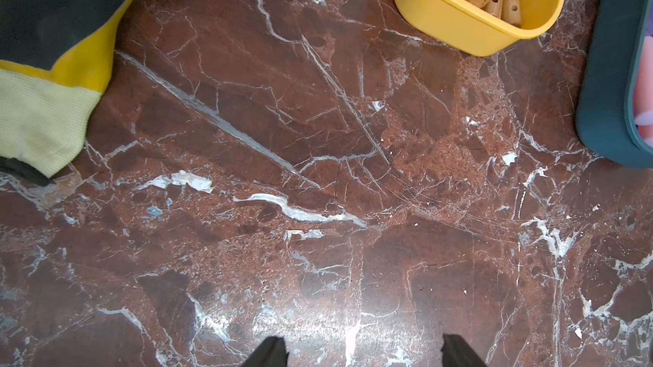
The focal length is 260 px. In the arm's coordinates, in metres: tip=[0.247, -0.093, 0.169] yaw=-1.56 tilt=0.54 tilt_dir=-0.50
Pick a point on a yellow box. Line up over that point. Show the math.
Yellow box: pixel (443, 15)
Spot straight below the gripper: (316, 259)
Gap right in the image ≈ 0.109 m
Gap up in the image ≈ 0.209 m
Image right, in the arm's axes = (cos(yaw), sin(yaw)) = (cos(-1.56), sin(-1.56)) = (0.011, -1.000)
Image up, in the arm's axes = (-sin(yaw), cos(yaw)) = (1.000, 0.011)
Move = gap right × image right + gap up × image up = 0.109 × (0.011, -1.000) + 0.209 × (1.000, 0.011) = (0.210, -0.107) m
Goal = tip + move = (0.247, -0.093) + (0.210, -0.107) = (0.457, -0.200) m
Length of the move = √(0.210² + (-0.107)²) = 0.236 m
Lined up to begin with (within 0.02 m)? 0.236 ≥ 0.02, so no
